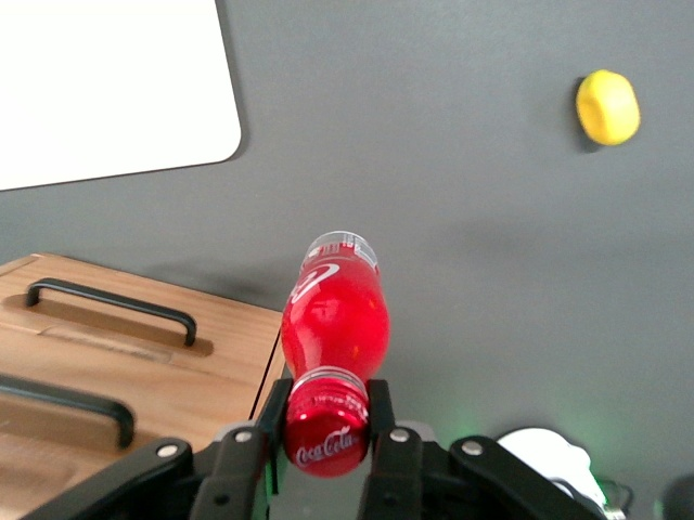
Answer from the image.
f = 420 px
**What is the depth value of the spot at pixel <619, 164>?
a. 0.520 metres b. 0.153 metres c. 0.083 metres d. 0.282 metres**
a

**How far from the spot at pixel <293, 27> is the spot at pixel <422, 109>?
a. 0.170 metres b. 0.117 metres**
a

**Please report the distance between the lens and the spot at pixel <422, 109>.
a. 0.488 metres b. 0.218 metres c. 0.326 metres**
a

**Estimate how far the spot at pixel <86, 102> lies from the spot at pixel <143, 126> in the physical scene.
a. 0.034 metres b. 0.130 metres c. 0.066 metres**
c

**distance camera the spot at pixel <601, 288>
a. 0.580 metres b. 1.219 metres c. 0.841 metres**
a

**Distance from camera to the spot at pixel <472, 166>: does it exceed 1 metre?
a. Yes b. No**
b

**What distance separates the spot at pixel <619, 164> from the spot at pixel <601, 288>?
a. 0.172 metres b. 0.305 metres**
a

